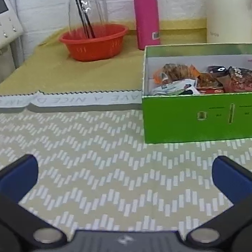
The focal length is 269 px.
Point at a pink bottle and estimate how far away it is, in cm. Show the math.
Pixel: (146, 11)
Edges: (134, 13), (158, 11)
Span in the image = sqrt((158 - 134)^2 + (13 - 11)^2) = 24 px
True span ≈ 6.3 cm
Distance = focal length * true span / span in the image = 269 * 6.3 / 24 = 70.6 cm
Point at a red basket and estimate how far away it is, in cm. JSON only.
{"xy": [93, 42], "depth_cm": 62.7}
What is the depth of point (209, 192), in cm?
25.9
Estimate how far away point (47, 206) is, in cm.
26.1
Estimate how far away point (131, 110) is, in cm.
43.1
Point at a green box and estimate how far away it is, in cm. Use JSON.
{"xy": [238, 117], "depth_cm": 31.6}
